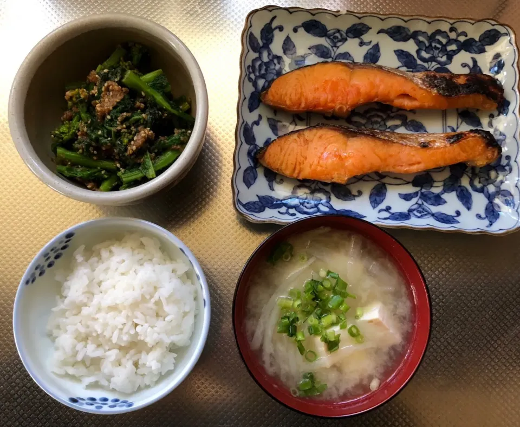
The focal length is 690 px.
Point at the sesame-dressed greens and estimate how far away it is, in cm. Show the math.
Pixel: (121, 124)
Endpoints: (77, 180), (161, 70)
Apparent span = √((161 - 77)² + (180 - 70)²) = 138 px
Physical span ≈ 8.3 cm
Depth = focal length × physical span / apparent span = 690 × 8.3 / 138 = 41.5 cm
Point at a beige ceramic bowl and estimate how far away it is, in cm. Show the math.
Pixel: (75, 65)
Endpoints: (8, 119), (199, 69)
Apparent span = √((199 - 8)² + (119 - 69)²) = 197 px
Physical span ≈ 11.4 cm
Depth = focal length × physical span / apparent span = 690 × 11.4 / 197 = 39.9 cm
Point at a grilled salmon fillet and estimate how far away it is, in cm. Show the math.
Pixel: (372, 153)
Endpoints: (257, 155), (500, 148)
Apparent span = √((500 - 257)² + (155 - 148)²) = 243 px
Physical span ≈ 15.6 cm
Depth = focal length × physical span / apparent span = 690 × 15.6 / 243 = 44.3 cm
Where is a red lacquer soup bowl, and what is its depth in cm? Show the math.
Pixel: (401, 360)
Endpoints: (265, 390), (411, 256)
Apparent span = √((411 - 265)² + (390 - 256)²) = 198 px
Physical span ≈ 11.4 cm
Depth = focal length × physical span / apparent span = 690 × 11.4 / 198 = 39.7 cm
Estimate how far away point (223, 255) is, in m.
0.458
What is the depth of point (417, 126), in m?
0.473
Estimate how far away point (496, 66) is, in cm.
47.5
